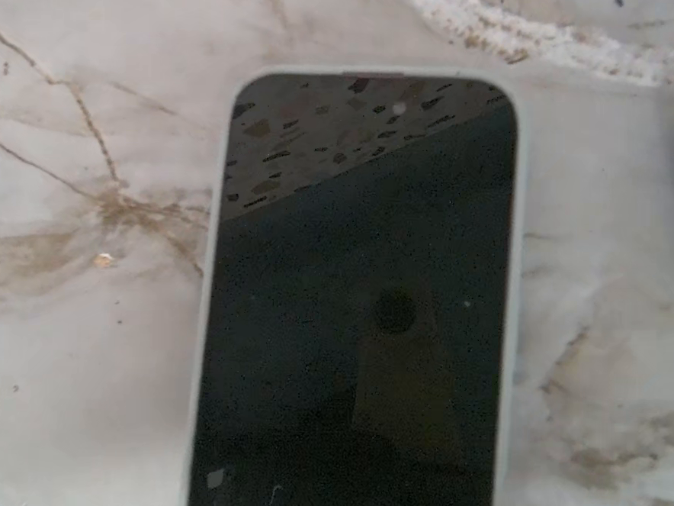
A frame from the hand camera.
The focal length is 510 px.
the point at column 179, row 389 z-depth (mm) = 134
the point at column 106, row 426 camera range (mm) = 135
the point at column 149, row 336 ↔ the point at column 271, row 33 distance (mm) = 85
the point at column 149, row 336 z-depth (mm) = 137
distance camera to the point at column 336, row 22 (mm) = 142
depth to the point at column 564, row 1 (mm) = 135
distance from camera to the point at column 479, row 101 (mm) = 124
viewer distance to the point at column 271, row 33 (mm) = 143
